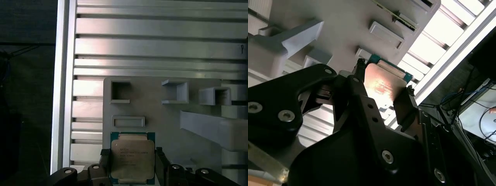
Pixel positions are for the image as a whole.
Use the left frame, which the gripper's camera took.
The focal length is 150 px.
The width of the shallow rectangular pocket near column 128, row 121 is 0.018 m.
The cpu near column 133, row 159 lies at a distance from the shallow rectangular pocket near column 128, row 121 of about 0.121 m.
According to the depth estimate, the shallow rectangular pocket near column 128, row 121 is 0.270 m from the camera.
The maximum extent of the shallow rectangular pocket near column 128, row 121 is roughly 0.058 m.
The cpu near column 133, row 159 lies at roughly 0.149 m from the camera.
